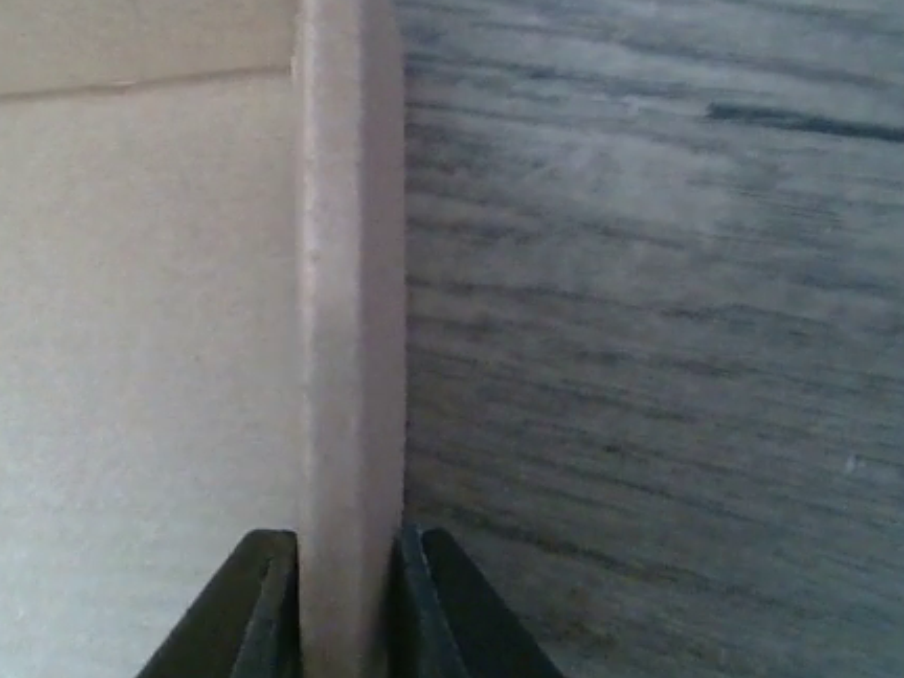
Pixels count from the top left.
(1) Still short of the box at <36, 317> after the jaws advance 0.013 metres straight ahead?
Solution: Yes.
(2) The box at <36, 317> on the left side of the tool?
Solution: Yes.
